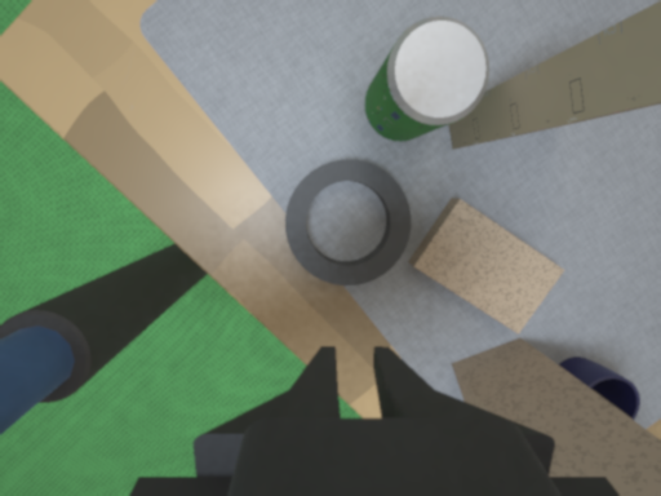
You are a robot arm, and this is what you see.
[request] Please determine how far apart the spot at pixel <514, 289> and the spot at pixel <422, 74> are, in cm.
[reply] 22.5
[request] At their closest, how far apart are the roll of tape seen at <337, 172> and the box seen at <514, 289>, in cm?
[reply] 1.5
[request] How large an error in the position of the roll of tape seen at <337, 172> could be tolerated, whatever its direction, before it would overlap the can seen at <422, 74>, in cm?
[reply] 2.7
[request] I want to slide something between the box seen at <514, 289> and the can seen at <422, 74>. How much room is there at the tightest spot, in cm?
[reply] 6.5
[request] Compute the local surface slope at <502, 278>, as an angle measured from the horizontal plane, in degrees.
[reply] 0
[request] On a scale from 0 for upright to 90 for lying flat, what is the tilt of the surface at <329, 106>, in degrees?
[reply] 90
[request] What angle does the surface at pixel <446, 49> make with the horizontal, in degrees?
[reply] 0
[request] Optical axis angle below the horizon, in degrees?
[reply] 81
